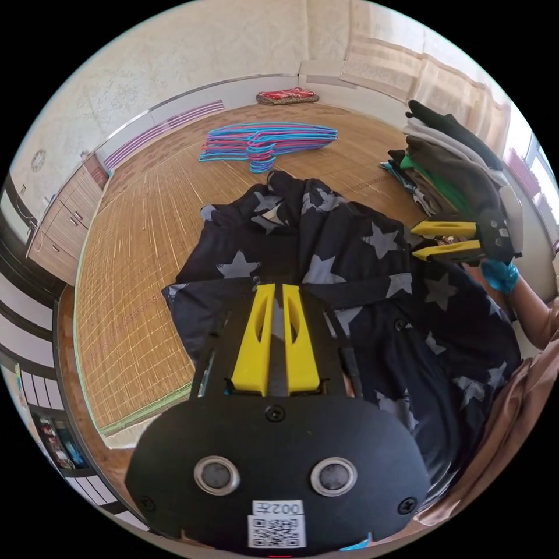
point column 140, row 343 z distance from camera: 26 centimeters
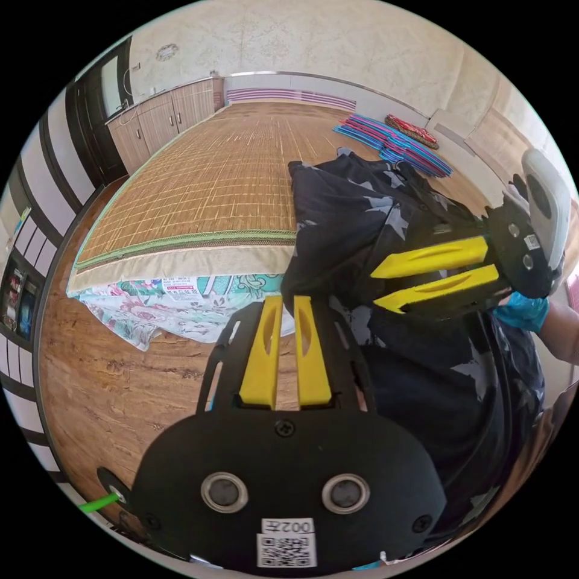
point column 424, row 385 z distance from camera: 15 centimeters
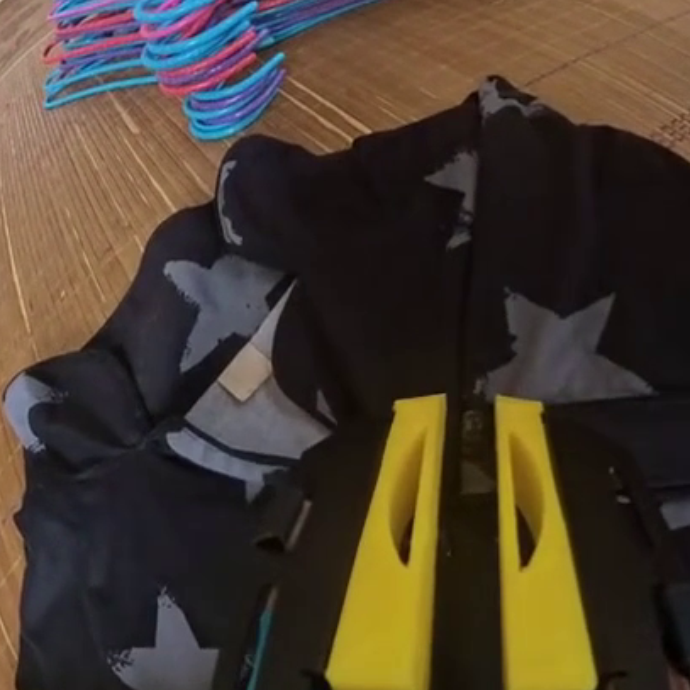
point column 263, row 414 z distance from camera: 23 centimeters
